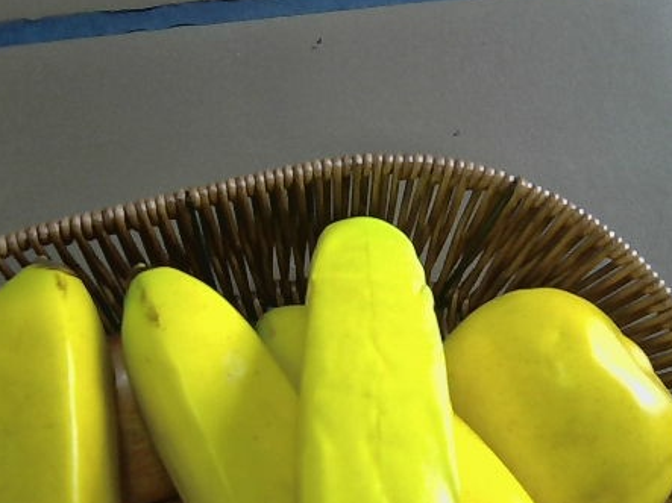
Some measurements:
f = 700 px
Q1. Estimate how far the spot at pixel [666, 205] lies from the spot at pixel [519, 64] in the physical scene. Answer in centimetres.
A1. 8.1 centimeters

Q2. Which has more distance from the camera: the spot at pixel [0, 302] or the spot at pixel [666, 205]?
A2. the spot at pixel [666, 205]

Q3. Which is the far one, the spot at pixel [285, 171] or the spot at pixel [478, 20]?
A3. the spot at pixel [478, 20]

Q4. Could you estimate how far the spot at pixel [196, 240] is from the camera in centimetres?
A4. 23.1 centimeters

